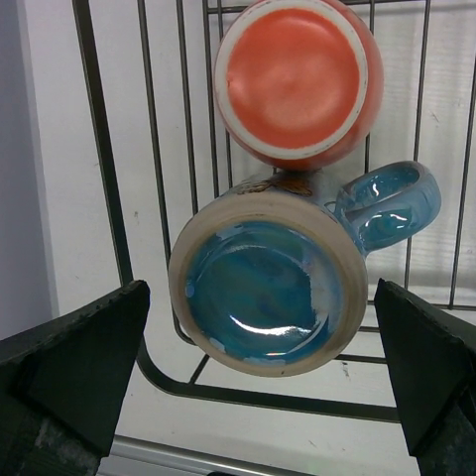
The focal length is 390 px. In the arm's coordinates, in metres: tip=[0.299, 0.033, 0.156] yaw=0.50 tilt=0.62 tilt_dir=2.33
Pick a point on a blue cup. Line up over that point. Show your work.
Blue cup: pixel (266, 287)
Where the gripper would land: (262, 297)
Offset right in the image ≈ 0.002 m
Offset up in the image ≈ 0.004 m
Image right, in the arm's axes = (cos(yaw), sin(yaw)) = (cos(0.50), sin(0.50)) = (0.878, 0.479)
Image up, in the arm's axes = (-sin(yaw), cos(yaw)) = (-0.479, 0.878)
Move = offset right × image right + offset up × image up = 0.002 × (0.878, 0.479) + 0.004 × (-0.479, 0.878) = (0.000, 0.004) m
New position = tip + move = (0.299, 0.033) + (0.000, 0.004) = (0.299, 0.037) m
Length of the move = √(0.000² + 0.004²) = 0.004 m
Lined up before the move (within 0.02 m)? 0.004 < 0.02, so yes
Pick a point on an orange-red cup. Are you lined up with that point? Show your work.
Orange-red cup: pixel (297, 74)
Where the gripper would land: (262, 297)
Offset right in the image ≈ 0.012 m
Offset up in the image ≈ 0.084 m
Image right, in the arm's axes = (cos(yaw), sin(yaw)) = (cos(0.50), sin(0.50)) = (0.878, 0.479)
Image up, in the arm's axes = (-sin(yaw), cos(yaw)) = (-0.479, 0.878)
Move = offset right × image right + offset up × image up = 0.012 × (0.878, 0.479) + 0.084 × (-0.479, 0.878) = (-0.030, 0.080) m
New position = tip + move = (0.299, 0.033) + (-0.030, 0.080) = (0.269, 0.113) m
Length of the move = √((-0.030)² + 0.080²) = 0.085 m
Lined up (within 0.02 m)? 0.085 ≥ 0.02, so no
